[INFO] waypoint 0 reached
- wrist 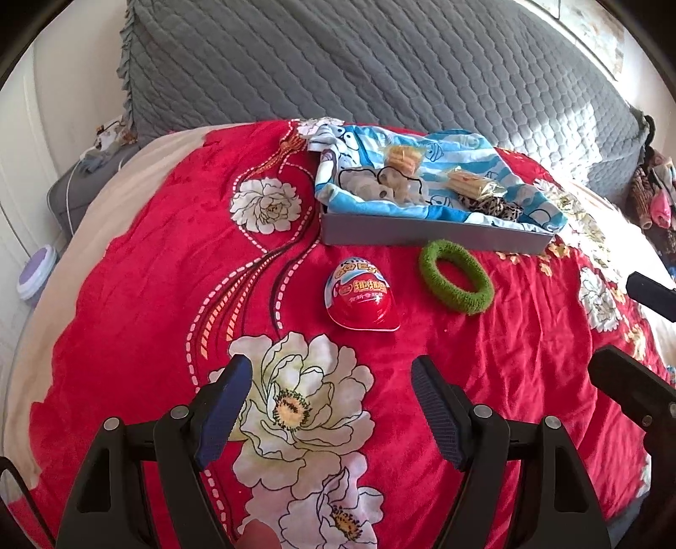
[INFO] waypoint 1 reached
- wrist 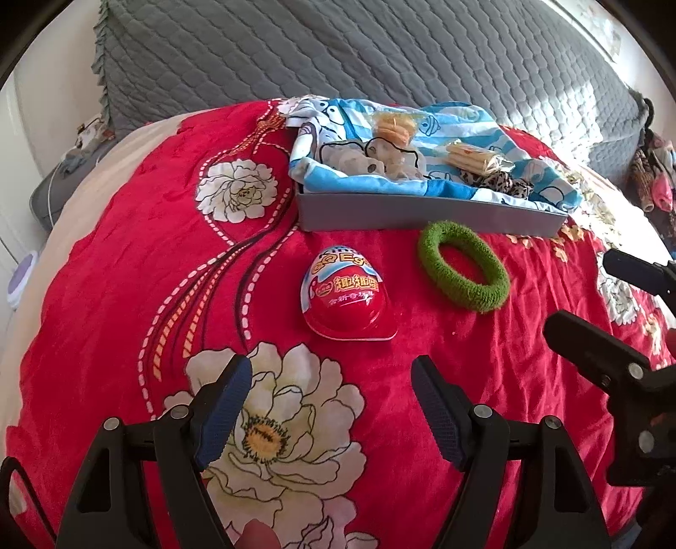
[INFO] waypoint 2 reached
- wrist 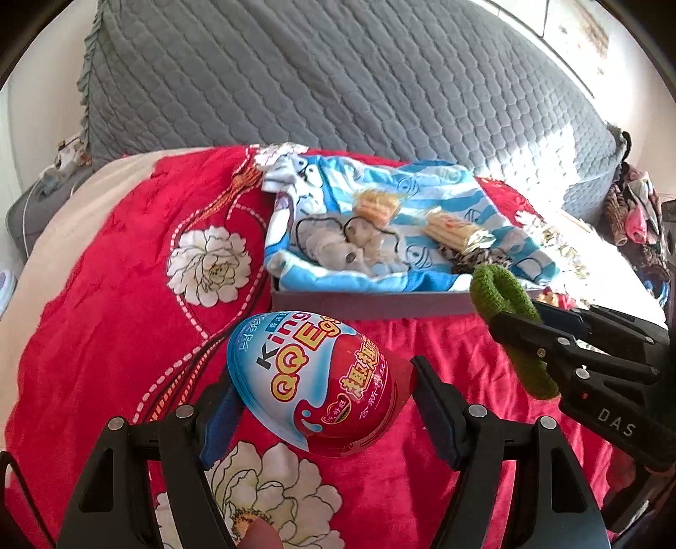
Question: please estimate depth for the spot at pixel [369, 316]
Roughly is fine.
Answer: 0.22 m.

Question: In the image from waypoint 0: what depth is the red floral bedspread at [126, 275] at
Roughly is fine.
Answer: 0.20 m.

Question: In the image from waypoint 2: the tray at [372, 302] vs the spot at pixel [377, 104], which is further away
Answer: The spot at pixel [377, 104].

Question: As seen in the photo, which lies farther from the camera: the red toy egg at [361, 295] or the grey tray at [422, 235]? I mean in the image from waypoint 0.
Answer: The grey tray.

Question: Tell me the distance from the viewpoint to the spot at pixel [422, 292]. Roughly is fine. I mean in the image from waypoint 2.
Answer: 0.20 m.

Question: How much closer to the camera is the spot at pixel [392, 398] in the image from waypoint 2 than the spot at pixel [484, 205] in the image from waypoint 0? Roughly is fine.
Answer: 0.19 m.

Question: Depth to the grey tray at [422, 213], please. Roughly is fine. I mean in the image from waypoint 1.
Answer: 0.20 m.

